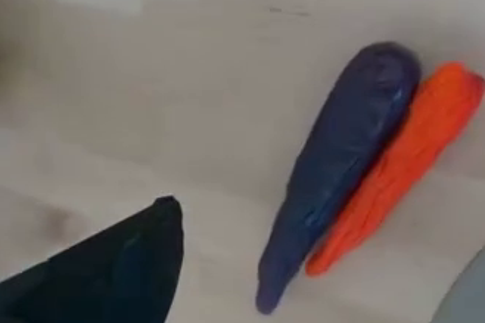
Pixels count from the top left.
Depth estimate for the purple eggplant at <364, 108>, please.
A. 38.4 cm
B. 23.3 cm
B.

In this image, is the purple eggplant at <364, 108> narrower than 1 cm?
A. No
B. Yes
A.

